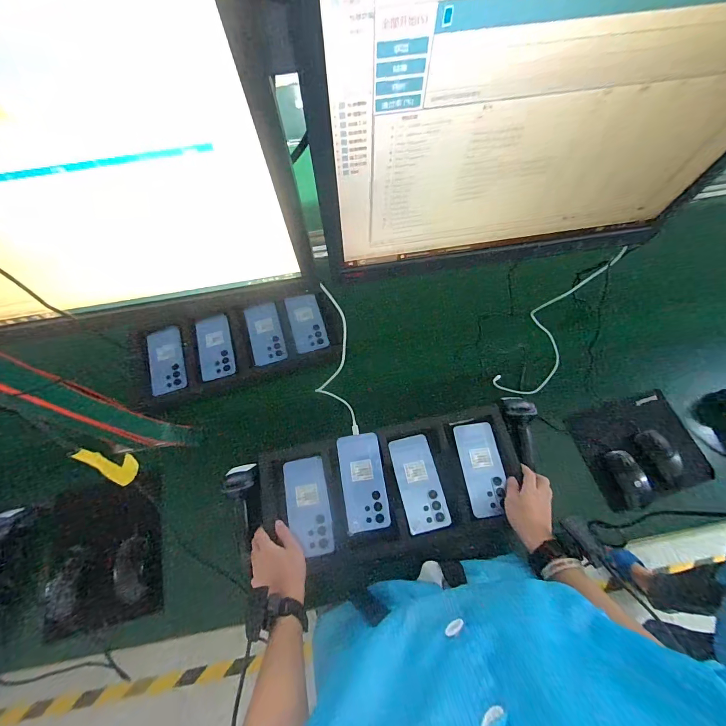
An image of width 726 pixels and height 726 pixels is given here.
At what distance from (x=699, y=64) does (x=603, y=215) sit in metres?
0.142

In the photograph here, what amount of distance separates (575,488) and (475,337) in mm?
370

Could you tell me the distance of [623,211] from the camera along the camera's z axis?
1.176ft

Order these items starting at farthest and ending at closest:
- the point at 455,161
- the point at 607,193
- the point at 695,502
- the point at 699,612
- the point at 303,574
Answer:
1. the point at 699,612
2. the point at 695,502
3. the point at 303,574
4. the point at 607,193
5. the point at 455,161

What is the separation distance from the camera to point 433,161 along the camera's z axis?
26.9cm

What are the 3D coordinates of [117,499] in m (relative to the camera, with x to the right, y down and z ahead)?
(-0.475, 0.264, 0.679)

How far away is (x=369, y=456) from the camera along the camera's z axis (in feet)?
2.189

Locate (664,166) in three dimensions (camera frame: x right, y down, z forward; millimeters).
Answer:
(267, -173, 310)

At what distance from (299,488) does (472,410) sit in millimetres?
370

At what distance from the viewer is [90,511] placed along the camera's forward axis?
2.184 ft

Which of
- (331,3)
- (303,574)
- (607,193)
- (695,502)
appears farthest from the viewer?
(695,502)

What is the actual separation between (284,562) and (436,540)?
26.4 cm

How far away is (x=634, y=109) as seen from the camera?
0.253m

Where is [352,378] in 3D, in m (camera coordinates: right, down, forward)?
(-0.020, 0.031, 0.694)

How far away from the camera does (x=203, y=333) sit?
83.6 centimetres

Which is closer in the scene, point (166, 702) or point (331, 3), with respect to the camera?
point (331, 3)

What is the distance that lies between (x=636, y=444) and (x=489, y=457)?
0.315 meters

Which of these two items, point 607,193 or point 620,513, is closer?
point 607,193

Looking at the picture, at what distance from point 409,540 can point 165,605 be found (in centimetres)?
44.5

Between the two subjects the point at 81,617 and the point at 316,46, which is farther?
the point at 81,617

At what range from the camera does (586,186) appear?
0.324m

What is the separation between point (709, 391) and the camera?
0.745 meters

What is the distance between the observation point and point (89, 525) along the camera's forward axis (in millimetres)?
654
